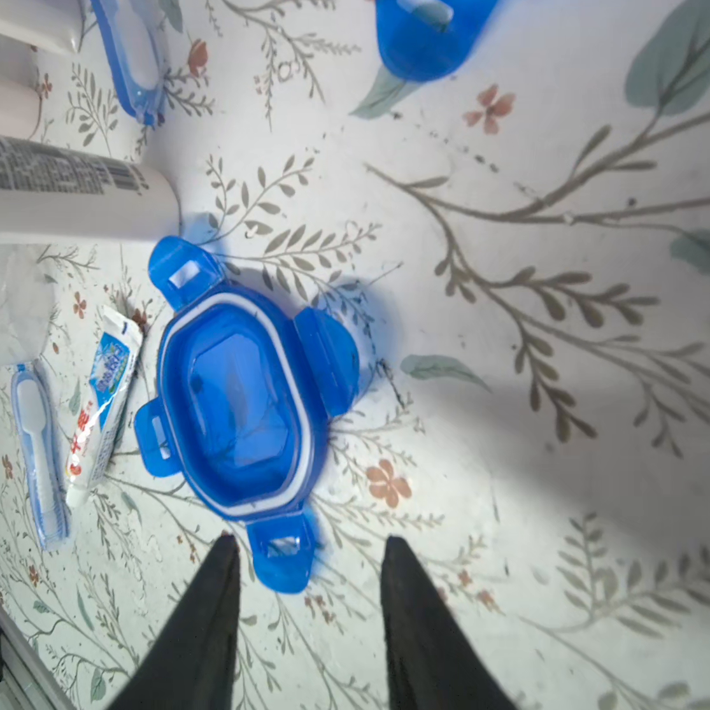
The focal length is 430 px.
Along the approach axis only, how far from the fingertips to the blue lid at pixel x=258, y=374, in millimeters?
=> 73 millimeters
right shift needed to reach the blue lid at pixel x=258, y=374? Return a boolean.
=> false
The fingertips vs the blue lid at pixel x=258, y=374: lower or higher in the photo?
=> lower
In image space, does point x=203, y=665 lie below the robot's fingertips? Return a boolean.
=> true
